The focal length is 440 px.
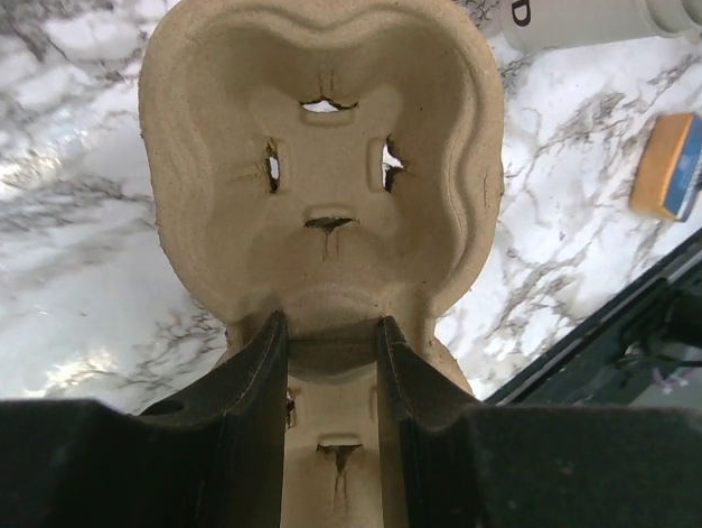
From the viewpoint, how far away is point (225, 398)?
7.8 cm

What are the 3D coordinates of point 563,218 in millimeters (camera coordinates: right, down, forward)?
(205, -44, 420)

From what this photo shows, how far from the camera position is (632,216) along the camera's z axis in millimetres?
475

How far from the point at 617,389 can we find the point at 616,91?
1.127 feet

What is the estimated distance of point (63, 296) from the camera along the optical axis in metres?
0.235

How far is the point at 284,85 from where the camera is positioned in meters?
0.148

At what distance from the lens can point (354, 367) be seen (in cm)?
15.1

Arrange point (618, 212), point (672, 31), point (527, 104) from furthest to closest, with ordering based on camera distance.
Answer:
point (618, 212), point (527, 104), point (672, 31)

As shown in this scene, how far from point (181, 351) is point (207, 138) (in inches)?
6.89

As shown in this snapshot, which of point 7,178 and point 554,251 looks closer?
point 7,178

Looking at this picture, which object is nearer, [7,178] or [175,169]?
[175,169]

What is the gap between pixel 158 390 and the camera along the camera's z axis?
0.268m

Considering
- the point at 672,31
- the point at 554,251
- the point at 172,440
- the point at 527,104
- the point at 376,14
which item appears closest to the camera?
the point at 172,440

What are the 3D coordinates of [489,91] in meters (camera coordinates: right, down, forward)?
(0.039, -0.049, 0.124)

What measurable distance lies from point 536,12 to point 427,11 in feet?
0.806

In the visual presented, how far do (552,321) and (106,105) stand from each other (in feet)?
1.377

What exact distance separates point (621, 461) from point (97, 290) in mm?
265

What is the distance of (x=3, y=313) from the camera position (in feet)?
0.733

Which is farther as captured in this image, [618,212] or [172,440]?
[618,212]

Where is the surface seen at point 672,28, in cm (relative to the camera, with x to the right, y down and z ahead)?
(18.9, -13.8, 25.6)

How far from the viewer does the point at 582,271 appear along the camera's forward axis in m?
0.451

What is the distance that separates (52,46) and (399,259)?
20.1 centimetres

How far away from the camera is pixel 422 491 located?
0.055 m
